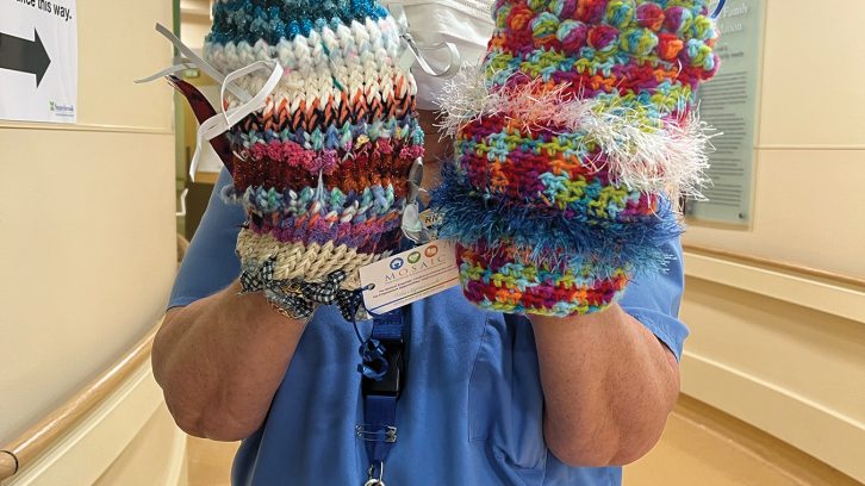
(1) Could you figure out which of the lanyard clip and the white ribbon near x=225, y=85 is farther away?
Solution: The lanyard clip.
(2) Which is the bigger of the two objects in reality, the fluffy white yarn trim near x=601, y=130 or the cardboard hang tag?
Solution: The fluffy white yarn trim.
(3) I'd like the real length of the gingham fabric bow, please.
Solution: About 92 millimeters.
(4) If I'm looking through this camera, how far away is the gingham fabric bow?
Solution: About 674 millimeters.
